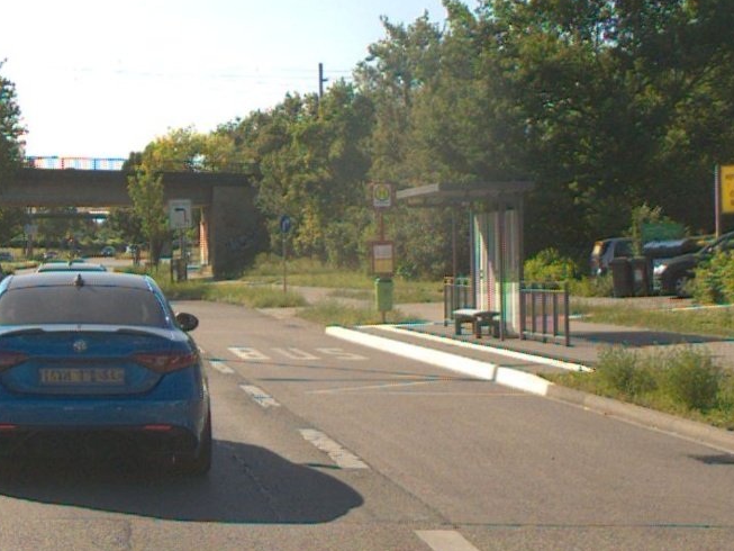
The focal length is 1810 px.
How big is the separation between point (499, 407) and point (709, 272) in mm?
23583

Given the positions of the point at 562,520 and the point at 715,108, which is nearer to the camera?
the point at 562,520

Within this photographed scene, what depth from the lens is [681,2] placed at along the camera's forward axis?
211 feet

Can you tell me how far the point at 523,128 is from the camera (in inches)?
2558

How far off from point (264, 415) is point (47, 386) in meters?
7.16

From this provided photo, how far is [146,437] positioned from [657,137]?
50940 millimetres

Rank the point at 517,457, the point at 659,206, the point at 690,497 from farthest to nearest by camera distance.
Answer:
1. the point at 659,206
2. the point at 517,457
3. the point at 690,497

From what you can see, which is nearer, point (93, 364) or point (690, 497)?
point (93, 364)

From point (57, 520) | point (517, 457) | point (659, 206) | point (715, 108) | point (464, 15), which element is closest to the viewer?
point (57, 520)

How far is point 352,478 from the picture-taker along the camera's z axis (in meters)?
13.1

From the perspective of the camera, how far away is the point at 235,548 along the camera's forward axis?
32.7 ft

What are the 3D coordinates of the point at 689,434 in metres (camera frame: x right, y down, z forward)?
(2.91, 1.38, 17.11)

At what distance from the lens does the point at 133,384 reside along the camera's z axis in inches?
460

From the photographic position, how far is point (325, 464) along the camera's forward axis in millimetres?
13873

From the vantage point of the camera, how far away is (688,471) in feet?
46.2

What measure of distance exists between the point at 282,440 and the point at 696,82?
48.7m

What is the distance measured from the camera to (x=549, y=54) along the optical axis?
6103 cm

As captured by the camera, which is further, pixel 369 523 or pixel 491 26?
pixel 491 26

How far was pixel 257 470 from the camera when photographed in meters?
13.6

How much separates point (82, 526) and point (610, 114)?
168 ft

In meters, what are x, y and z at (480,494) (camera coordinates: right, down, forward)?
(0.75, 1.41, 12.46)

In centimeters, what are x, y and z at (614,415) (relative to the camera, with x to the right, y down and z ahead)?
(252, 137, 1922)

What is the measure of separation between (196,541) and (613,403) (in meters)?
10.1
